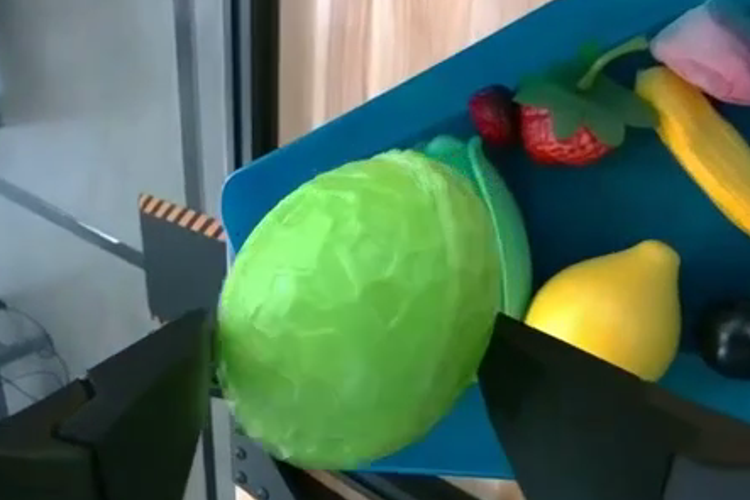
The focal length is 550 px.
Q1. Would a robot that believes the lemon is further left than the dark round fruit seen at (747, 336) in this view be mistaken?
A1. no

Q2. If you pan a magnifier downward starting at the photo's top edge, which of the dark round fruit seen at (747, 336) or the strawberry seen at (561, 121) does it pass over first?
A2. the strawberry

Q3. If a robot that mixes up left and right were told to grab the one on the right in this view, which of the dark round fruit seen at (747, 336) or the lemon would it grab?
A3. the lemon

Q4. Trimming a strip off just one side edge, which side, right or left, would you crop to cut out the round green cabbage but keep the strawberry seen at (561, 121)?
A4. left

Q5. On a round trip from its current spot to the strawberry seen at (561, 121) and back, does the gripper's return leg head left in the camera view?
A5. yes

